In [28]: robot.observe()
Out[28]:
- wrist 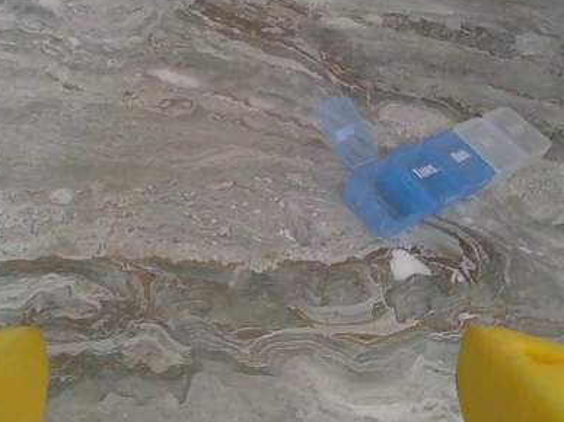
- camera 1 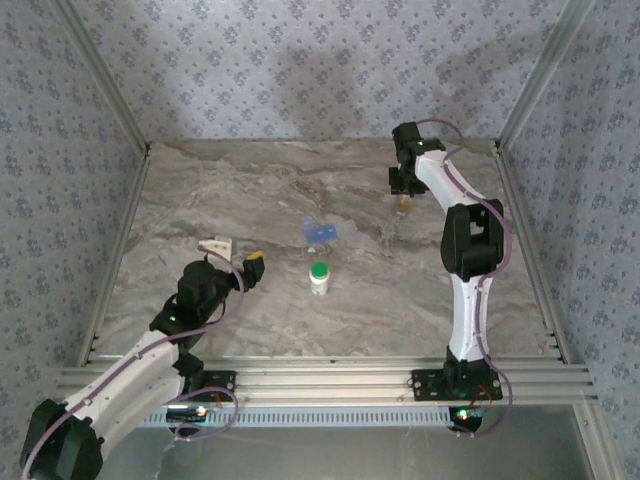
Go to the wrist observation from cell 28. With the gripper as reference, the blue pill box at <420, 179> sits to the right.
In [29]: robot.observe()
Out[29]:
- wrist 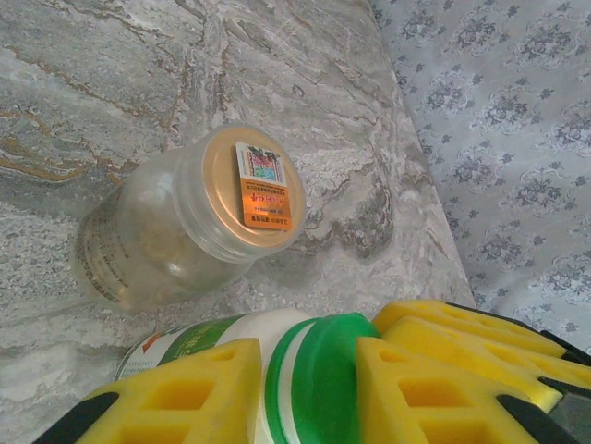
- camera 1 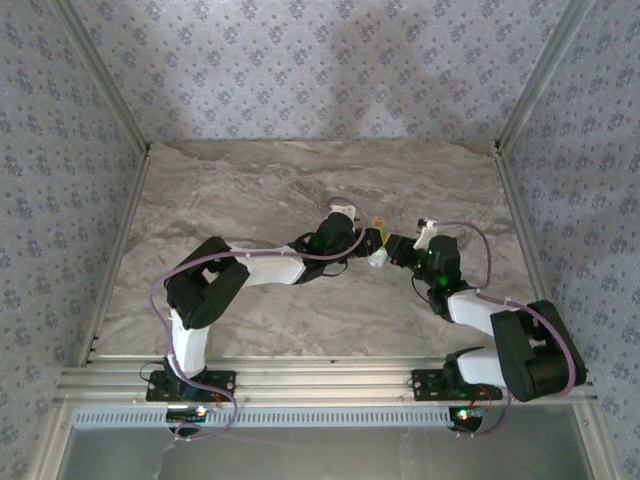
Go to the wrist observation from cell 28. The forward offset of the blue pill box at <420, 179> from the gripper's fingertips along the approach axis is 20 cm.
